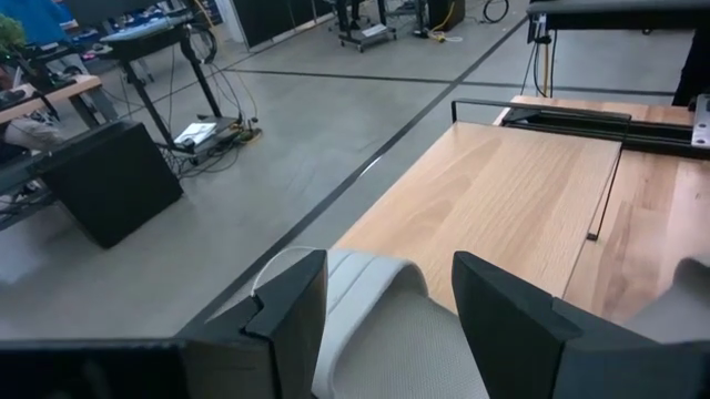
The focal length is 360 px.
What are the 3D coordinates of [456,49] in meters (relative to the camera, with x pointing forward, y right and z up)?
(3.699, 1.015, 1.590)

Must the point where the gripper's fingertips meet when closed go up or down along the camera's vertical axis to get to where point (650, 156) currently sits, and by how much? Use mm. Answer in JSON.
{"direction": "up", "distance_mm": 95}

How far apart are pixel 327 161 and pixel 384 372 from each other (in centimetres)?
230.8

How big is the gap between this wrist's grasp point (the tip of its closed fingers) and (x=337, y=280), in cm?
14.9

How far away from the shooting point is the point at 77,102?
2252 millimetres

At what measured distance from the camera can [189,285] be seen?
1804 millimetres

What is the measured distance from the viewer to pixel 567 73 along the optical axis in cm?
282.7

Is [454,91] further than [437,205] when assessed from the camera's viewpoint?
Yes

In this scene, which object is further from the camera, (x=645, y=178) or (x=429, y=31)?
(x=429, y=31)

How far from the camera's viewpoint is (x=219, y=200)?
237.2cm

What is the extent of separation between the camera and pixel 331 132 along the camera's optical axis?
2.800 m

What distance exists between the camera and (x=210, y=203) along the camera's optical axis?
2357 mm

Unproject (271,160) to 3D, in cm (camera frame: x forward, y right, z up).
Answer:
(265.2, -64.2, 31.6)

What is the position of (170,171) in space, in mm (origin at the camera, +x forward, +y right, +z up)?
(2340, -1231, 208)

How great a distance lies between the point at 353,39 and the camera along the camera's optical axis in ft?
13.867

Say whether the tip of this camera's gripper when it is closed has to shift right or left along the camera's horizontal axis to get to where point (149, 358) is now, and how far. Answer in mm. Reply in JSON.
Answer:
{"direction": "left", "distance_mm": 31}

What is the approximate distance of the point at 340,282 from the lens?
250mm

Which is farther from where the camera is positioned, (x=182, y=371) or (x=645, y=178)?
(x=645, y=178)

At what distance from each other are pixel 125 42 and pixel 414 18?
3.539m

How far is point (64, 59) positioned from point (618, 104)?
309.0 cm

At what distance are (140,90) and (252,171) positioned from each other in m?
1.046

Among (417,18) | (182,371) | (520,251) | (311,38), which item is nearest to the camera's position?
(182,371)

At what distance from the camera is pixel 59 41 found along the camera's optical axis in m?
2.350

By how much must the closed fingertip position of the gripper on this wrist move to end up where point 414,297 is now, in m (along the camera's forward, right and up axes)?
(0.138, 0.028, -0.046)

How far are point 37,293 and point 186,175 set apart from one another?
1137 millimetres

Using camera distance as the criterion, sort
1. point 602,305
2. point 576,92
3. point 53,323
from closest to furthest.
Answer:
point 602,305 < point 53,323 < point 576,92

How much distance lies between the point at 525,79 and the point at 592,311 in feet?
9.231
